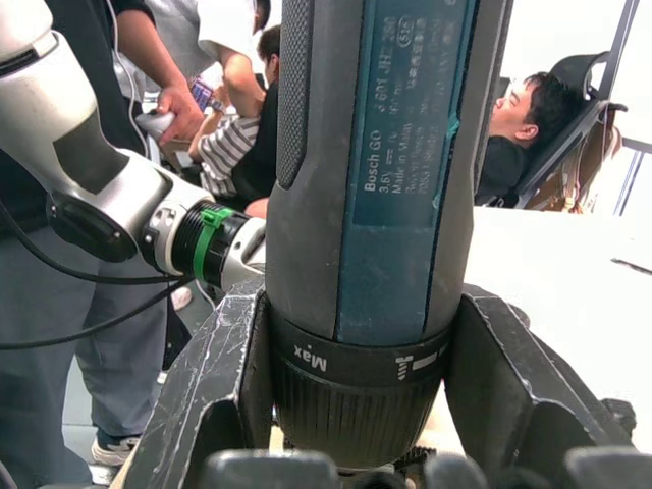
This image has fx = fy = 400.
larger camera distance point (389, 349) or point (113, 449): point (113, 449)
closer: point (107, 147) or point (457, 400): point (457, 400)
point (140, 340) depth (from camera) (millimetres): 827
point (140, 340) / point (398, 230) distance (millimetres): 888
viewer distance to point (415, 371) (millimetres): 73
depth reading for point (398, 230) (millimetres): 62
